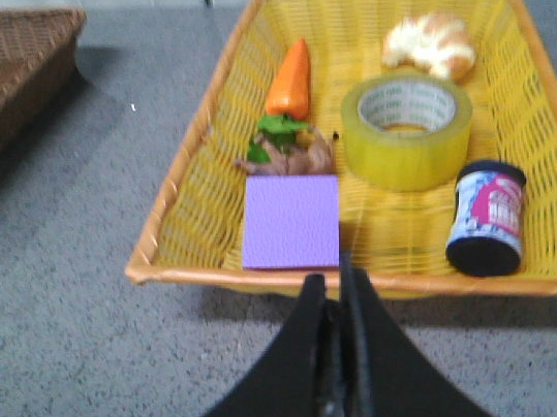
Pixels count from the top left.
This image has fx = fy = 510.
If the arm is centered on the tape at [419, 160] and needs to be centered on the purple block at [292, 212], does it move right or left in the camera view?
Answer:
Left.
Which side should I shove the tape at [419, 160] from, right or left, so it slides out of the frame across the more distant side edge?
Answer:
Right.
To get closer to the small jar at [483, 248], which way should the gripper slide sideways in the camera's view, left or right?
Answer:
Right.
A pointer held at the purple block at [292, 212] should indicate the small jar at [483, 248]. Which way in the image does it aim horizontally, left or right?
Answer:
Right.
